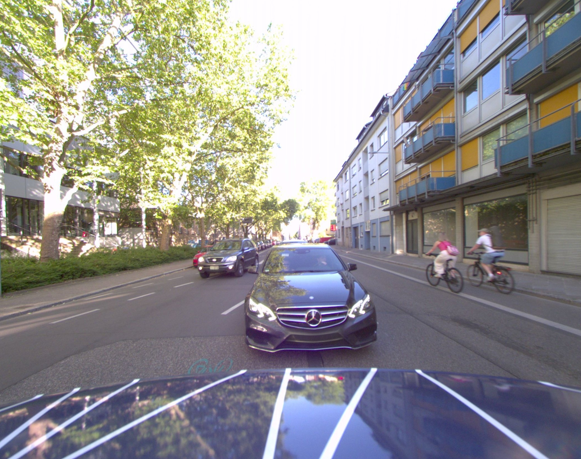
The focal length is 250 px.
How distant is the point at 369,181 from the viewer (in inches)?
1100

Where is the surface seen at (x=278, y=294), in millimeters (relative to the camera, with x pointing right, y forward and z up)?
(-173, 3568, -933)

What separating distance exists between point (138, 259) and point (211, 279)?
21.0 feet

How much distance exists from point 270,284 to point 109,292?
7.84 metres

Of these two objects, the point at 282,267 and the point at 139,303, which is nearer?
the point at 282,267

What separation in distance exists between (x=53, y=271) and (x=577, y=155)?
16.7 m

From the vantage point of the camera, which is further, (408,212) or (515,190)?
(408,212)

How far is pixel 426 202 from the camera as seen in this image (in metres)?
15.4

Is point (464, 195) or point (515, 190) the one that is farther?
point (464, 195)

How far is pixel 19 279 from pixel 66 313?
3.64 meters

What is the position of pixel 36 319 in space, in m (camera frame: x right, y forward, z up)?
(-6.35, 6.20, -2.26)

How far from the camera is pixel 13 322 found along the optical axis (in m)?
5.91

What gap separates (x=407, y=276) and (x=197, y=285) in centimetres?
884

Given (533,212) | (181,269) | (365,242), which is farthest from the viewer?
(365,242)

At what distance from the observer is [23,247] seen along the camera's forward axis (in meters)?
15.1

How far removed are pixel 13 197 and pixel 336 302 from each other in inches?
1105

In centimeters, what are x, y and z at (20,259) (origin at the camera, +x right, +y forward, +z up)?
(-1029, 955, -118)

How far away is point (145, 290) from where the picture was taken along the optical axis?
935 centimetres

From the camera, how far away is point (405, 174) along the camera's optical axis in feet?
64.1

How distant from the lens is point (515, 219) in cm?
1685

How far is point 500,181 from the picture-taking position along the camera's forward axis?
958cm

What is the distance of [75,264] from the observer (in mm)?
10464

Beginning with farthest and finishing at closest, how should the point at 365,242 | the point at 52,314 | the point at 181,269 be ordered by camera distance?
the point at 365,242
the point at 181,269
the point at 52,314
